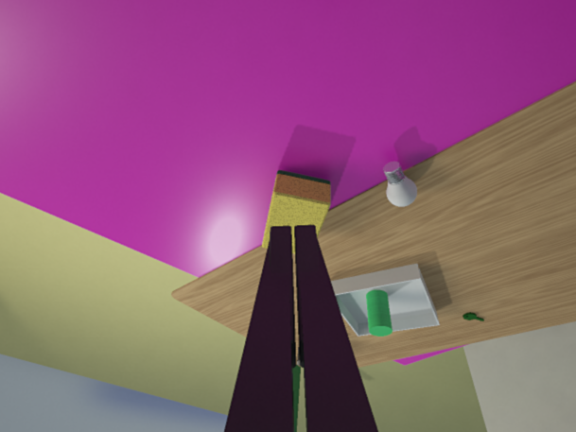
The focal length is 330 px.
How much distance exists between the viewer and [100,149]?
1.200 ft

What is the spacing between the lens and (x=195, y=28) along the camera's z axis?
0.878ft

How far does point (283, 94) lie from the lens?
0.300 m

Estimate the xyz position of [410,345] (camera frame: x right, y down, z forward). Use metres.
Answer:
(0.232, 0.246, 0.629)

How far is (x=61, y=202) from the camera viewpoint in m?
0.434

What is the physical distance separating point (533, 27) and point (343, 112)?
6.03 inches

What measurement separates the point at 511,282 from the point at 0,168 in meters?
0.676

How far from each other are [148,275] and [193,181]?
2.060 meters

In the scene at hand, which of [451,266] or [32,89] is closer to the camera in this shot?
[32,89]

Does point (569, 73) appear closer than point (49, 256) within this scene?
Yes

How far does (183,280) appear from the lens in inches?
87.63

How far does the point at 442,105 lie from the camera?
0.293 m

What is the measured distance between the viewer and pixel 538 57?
25.7cm

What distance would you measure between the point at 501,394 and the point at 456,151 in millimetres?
739

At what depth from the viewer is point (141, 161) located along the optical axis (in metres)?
0.372

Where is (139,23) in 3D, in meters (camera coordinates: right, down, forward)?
(-0.120, -0.156, 0.269)

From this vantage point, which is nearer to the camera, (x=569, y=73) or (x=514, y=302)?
(x=569, y=73)

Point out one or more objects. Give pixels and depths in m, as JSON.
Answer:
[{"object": "cylinder", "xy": [378, 313], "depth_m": 0.473}, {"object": "tray", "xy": [399, 297], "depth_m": 0.509}, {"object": "sponge", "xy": [297, 202], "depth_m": 0.338}, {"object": "bulb", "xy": [399, 185], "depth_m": 0.328}, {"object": "key", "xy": [472, 317], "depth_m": 0.530}]
